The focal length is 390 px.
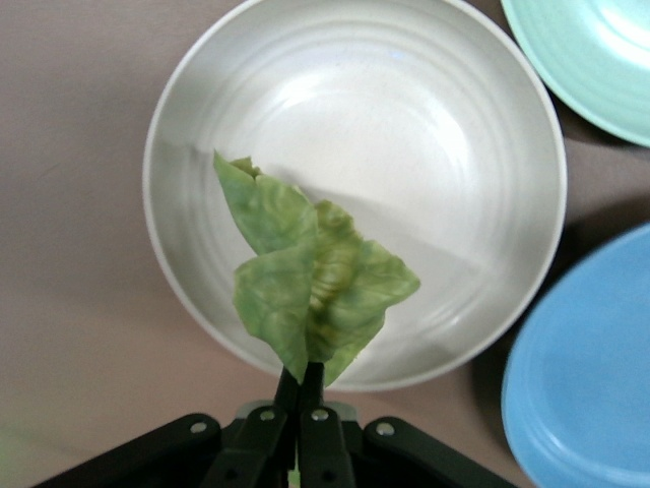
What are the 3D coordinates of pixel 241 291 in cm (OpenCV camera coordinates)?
(-3.1, 1.5, 13.8)

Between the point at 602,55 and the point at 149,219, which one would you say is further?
the point at 149,219

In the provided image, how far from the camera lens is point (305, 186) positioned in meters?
0.203

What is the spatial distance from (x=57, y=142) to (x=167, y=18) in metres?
0.096

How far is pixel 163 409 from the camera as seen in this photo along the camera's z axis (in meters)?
0.274

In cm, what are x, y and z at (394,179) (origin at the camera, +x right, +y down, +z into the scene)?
(3.3, -3.4, 19.6)

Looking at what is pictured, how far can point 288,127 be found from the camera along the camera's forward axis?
0.641 ft

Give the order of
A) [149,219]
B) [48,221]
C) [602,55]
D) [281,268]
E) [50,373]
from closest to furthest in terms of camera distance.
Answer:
1. [281,268]
2. [602,55]
3. [149,219]
4. [48,221]
5. [50,373]

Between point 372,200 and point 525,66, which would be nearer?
point 525,66

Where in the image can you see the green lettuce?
(310,280)

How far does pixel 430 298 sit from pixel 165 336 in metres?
0.169

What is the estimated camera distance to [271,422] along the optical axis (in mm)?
116

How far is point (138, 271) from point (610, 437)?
29.5 centimetres

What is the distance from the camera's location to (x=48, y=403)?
0.942 feet

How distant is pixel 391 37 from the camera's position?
0.557 feet

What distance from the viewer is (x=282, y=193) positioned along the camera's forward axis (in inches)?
5.84

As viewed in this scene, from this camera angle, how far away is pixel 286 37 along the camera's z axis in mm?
175

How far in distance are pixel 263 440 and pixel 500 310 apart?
5.29 inches
